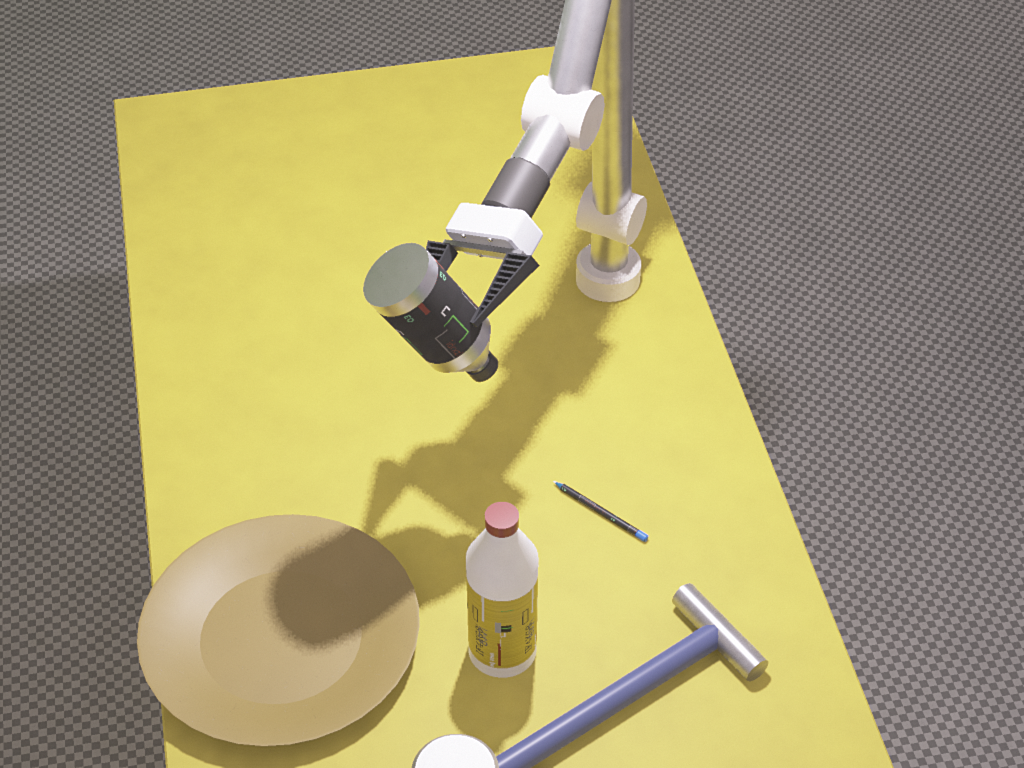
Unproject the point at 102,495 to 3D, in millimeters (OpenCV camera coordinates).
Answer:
(-666, 181, 2865)

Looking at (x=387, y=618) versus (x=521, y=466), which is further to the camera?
(x=521, y=466)

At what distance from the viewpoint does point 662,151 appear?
11.376ft

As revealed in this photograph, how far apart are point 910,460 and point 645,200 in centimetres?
114.8

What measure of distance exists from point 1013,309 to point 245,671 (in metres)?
1.94

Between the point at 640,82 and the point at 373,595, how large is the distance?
211.8 cm

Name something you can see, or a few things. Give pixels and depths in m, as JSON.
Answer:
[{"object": "pen", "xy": [602, 511], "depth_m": 1.786}]

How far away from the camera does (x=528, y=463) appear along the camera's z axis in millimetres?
1839

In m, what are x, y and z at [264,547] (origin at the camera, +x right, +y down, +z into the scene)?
(-0.246, 0.162, 1.747)

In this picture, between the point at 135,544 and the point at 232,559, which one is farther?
the point at 135,544

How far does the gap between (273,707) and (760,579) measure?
0.49m

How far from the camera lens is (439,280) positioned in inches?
60.56

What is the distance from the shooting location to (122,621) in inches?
106.07

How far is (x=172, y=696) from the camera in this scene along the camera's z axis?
1620 mm

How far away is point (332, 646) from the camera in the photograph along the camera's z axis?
1.68 metres

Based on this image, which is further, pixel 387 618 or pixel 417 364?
pixel 417 364

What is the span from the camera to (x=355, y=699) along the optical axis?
1.62 meters

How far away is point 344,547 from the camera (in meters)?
1.74
